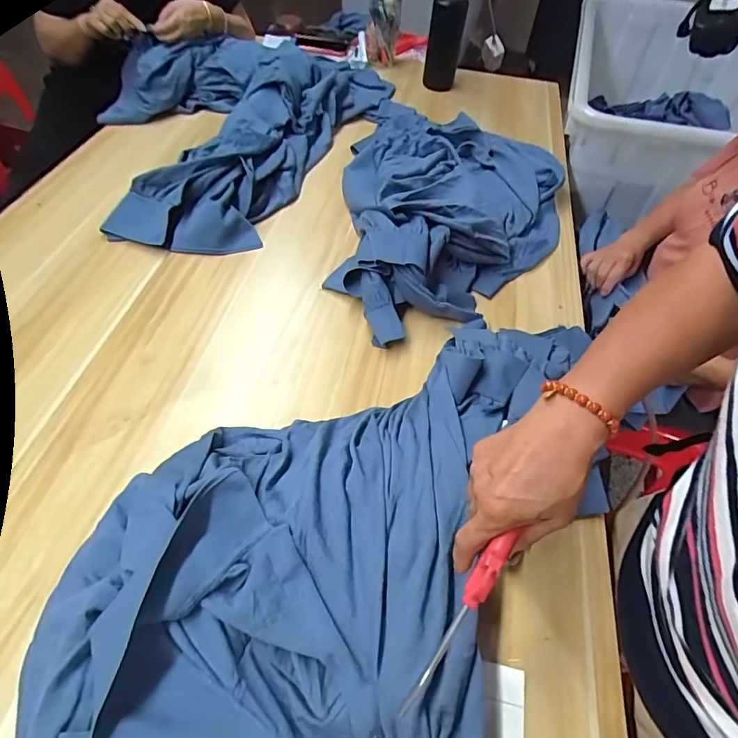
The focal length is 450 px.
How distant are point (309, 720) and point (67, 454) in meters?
0.386

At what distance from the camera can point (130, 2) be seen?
1026 mm

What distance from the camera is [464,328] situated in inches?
25.25

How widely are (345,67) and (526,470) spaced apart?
102.9cm

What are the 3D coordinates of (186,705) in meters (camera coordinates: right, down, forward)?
(-0.147, 0.270, 0.365)

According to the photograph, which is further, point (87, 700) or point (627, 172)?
point (627, 172)

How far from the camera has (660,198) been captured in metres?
1.101

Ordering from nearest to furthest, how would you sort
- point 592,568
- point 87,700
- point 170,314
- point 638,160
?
point 87,700 → point 592,568 → point 170,314 → point 638,160

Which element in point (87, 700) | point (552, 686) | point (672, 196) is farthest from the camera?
point (672, 196)

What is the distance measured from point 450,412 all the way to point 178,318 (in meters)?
0.419

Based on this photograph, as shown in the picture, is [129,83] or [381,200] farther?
[129,83]

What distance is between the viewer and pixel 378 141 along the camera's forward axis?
2.820 ft

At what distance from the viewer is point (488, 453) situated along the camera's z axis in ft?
1.189

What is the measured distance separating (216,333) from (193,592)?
37.2 cm

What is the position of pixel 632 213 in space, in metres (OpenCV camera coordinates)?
(0.656, -0.387, 1.131)

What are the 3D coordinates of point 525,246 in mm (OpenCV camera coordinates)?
(273, -215, 794)

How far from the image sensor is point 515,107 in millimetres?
1280

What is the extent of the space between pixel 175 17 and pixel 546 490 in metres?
1.097

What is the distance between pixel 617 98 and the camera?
162.6 centimetres

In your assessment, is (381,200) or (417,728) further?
(381,200)

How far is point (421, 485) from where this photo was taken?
45.6 centimetres

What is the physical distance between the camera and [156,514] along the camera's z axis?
1.371 ft

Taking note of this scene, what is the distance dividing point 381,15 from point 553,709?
1375 millimetres
